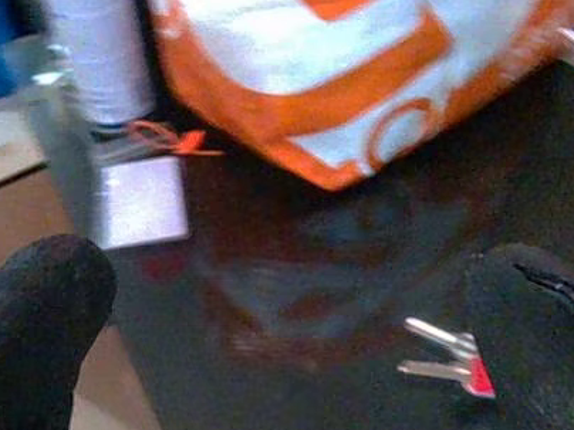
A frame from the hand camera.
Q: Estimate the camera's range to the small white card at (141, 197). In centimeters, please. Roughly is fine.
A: ~39 cm.
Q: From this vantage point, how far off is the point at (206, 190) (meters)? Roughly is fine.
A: ~0.40 m.
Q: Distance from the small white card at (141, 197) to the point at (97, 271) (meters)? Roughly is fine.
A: ~0.31 m.
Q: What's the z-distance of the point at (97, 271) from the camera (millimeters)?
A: ~92 mm.
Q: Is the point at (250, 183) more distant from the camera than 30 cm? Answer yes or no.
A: Yes.
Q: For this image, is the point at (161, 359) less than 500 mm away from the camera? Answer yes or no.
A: Yes.
